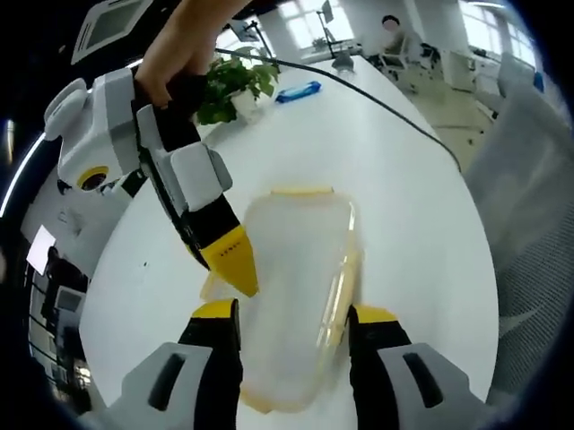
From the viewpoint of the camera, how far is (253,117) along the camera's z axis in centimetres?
57.2

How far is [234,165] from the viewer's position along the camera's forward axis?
0.419m

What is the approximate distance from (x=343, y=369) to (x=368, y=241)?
135 millimetres

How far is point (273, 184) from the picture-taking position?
316 mm

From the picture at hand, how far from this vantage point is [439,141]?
242 mm

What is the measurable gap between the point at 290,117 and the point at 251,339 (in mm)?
523

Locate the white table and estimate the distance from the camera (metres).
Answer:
(404,179), 0.225 metres

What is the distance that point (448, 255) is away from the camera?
14.5 cm

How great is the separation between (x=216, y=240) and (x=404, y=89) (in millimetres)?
3256

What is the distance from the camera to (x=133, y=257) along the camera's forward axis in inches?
14.33

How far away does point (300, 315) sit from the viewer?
0.170 m

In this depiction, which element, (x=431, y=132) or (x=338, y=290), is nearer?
(x=338, y=290)

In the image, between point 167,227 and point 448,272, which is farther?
point 167,227

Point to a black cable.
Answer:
(389, 107)

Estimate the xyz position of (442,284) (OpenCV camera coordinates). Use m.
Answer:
(0.144, 0.067, 0.132)

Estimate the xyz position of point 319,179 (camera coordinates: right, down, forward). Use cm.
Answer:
(4.1, -5.3, 28.3)

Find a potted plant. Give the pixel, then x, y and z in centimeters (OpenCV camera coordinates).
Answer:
(235, 81), at (-18.6, -43.4, 48.4)

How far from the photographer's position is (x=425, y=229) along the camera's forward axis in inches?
6.83

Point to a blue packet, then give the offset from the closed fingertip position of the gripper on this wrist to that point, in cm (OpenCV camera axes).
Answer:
(300,90), offset (3.3, -51.5, 47.4)

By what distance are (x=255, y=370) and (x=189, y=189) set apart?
18.1 cm

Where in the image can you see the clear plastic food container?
(296, 296)

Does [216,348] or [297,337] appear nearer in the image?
[216,348]
